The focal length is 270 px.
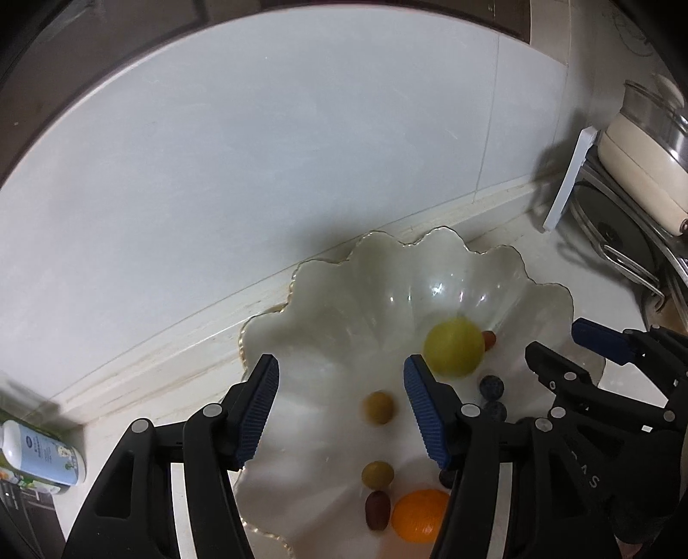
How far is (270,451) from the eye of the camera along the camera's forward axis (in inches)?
6.16

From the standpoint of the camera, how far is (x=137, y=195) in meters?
0.11

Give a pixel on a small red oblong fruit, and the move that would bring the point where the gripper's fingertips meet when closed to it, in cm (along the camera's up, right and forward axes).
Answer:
[489, 340], offset (-0.7, 12.8, 7.0)

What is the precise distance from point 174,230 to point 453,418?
17.5 centimetres

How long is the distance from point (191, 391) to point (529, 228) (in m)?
0.47

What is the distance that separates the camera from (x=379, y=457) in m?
0.17

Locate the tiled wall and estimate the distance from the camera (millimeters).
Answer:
[301,151], 145 millimeters

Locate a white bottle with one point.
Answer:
(39, 452)

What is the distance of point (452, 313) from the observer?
0.735 feet

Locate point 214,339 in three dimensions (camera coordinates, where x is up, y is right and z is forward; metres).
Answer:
(-0.041, -0.112, 0.213)

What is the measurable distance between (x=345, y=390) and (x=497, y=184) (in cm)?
29.0

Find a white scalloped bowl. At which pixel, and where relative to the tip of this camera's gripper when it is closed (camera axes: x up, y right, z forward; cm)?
(344, 293), offset (3.4, 0.3, 8.5)

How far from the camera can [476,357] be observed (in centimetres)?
17.7

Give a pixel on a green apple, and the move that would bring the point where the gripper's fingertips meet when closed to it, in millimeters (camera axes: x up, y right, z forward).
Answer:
(454, 347), offset (-5, 82, 47)

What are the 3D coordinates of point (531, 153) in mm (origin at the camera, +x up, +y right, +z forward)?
(185, 253, 248)

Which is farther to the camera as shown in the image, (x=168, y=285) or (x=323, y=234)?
(x=323, y=234)

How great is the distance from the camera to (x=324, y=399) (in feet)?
0.65

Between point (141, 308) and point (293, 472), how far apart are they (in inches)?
6.67

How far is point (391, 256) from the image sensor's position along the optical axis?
21.9 cm

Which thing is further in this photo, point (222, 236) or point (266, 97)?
point (222, 236)

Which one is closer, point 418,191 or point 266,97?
point 266,97

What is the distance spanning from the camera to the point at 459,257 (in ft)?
0.70
